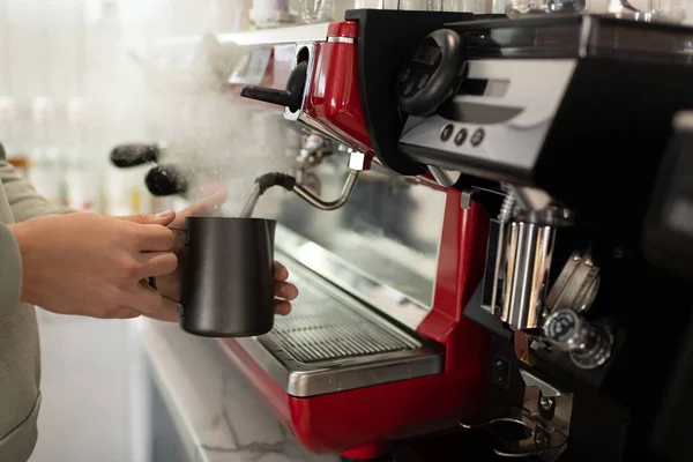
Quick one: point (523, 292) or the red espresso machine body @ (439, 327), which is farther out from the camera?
The red espresso machine body @ (439, 327).
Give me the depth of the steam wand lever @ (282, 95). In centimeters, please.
About 100.4 cm.
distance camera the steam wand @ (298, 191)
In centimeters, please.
About 111.5 cm.
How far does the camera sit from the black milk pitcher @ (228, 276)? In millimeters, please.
About 981 mm.
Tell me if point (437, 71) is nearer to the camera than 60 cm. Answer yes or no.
No.
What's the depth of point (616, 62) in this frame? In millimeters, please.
About 789 mm.
